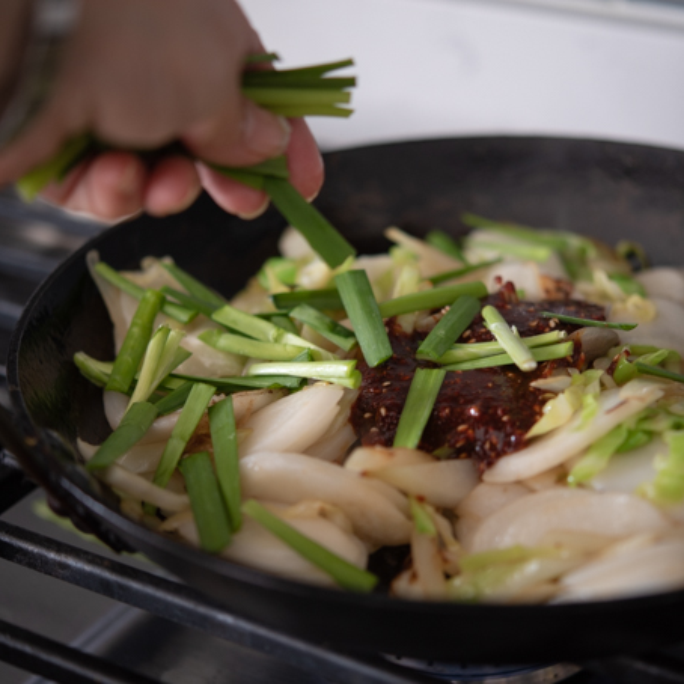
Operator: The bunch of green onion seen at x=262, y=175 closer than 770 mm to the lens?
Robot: yes
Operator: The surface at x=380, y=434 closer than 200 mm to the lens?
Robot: no
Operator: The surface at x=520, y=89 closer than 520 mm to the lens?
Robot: no
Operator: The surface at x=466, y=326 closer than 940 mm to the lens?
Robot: yes
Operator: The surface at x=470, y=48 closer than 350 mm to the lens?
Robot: no
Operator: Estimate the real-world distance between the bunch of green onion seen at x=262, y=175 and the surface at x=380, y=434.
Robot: roughly 0.104 m
